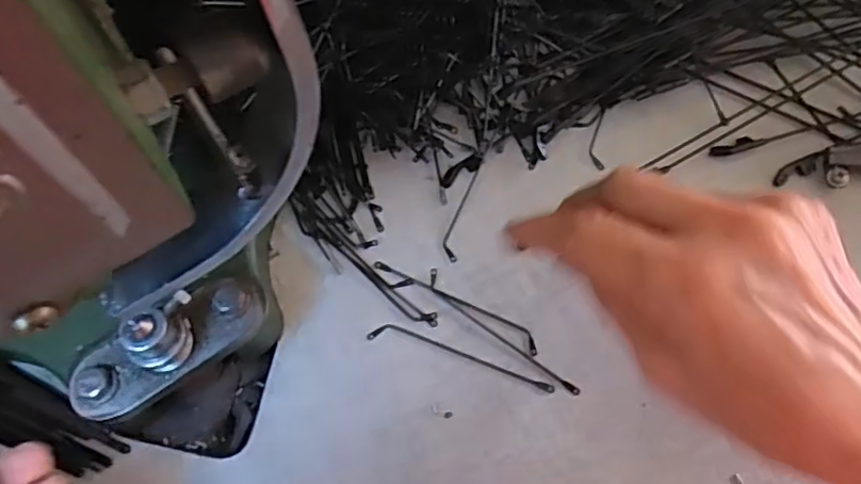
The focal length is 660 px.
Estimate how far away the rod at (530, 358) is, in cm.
30.2
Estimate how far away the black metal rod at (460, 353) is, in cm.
29.8
